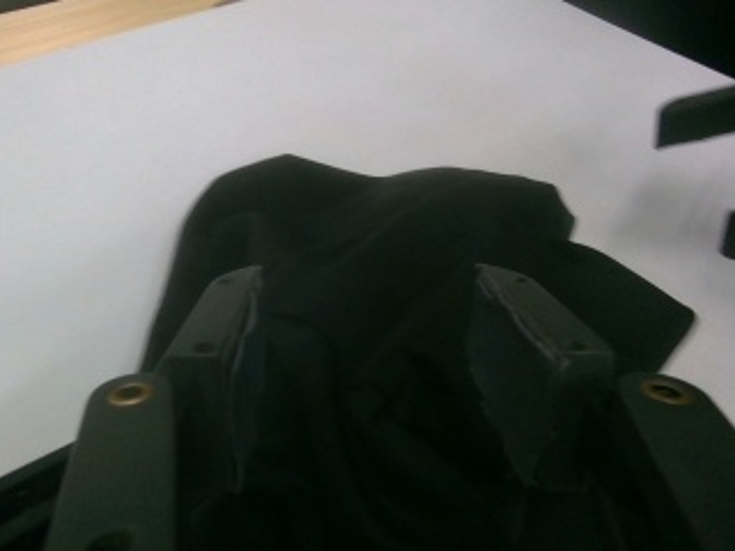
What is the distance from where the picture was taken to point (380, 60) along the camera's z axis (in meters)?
0.354

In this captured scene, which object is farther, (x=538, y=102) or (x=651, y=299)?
(x=538, y=102)

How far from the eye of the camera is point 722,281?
11.20 inches

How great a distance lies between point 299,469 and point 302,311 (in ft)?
0.204

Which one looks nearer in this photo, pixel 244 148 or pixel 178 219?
pixel 178 219

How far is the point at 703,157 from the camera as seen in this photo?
0.355 m

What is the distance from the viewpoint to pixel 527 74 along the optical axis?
37.9 centimetres

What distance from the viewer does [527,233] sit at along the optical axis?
0.836 feet

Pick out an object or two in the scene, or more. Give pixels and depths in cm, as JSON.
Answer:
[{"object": "cloth", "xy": [384, 219], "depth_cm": 23.7}]

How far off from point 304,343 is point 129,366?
6.8 centimetres

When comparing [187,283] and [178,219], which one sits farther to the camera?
[178,219]

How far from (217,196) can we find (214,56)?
0.451 ft

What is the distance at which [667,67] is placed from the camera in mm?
425

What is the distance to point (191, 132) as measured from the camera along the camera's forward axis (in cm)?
27.1

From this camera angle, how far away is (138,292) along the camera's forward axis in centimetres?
20.4

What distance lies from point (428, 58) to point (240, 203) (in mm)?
206

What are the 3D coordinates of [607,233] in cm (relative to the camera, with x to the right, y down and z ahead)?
(13.2, -2.4, 28.9)

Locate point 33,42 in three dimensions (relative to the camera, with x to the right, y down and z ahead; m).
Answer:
(-0.236, -0.165, 0.328)
